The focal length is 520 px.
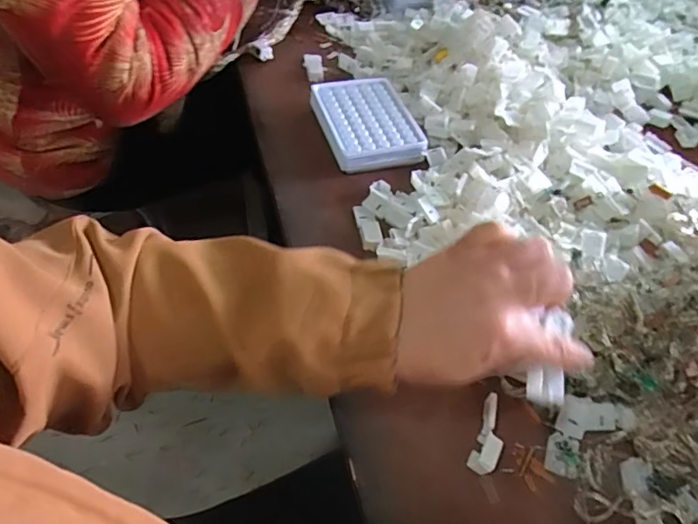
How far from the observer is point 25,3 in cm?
47.3

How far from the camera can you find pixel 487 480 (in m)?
0.363

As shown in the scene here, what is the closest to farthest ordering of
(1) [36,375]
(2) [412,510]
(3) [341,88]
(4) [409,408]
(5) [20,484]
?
(5) [20,484], (1) [36,375], (2) [412,510], (4) [409,408], (3) [341,88]

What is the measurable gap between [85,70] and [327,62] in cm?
30.5

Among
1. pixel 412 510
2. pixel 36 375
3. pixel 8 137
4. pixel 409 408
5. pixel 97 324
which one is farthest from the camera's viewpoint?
pixel 8 137

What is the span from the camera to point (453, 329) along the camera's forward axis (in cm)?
28.8

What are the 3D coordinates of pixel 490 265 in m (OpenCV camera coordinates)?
(0.081, 0.002, 0.294)

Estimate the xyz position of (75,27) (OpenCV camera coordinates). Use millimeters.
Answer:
(-257, -220, 487)

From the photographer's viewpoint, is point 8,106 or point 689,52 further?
point 689,52

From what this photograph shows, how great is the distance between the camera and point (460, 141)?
0.601 meters

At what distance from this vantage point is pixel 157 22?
54.0cm

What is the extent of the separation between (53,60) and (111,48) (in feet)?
0.221

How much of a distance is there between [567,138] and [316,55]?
0.342m

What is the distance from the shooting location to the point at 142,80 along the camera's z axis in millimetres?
527

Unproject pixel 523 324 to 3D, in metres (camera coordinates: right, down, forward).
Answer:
(0.096, 0.034, 0.284)

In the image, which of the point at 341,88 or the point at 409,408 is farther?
the point at 341,88

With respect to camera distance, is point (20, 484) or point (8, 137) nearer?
point (20, 484)

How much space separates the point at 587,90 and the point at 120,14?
0.550 meters

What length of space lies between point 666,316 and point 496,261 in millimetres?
185

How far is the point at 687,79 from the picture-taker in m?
0.706

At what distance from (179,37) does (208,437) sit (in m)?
0.833

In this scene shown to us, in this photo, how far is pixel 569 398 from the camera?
0.389 meters

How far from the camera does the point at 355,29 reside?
737 millimetres
